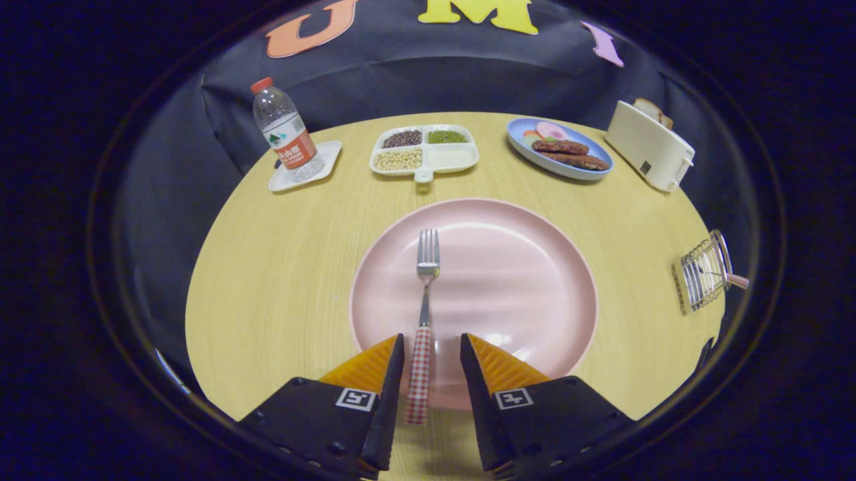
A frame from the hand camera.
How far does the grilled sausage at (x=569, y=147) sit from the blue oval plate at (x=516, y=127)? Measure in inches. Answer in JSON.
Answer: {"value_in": 5.0}
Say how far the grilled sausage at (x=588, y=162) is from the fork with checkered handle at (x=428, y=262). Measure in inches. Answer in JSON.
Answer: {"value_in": 12.0}
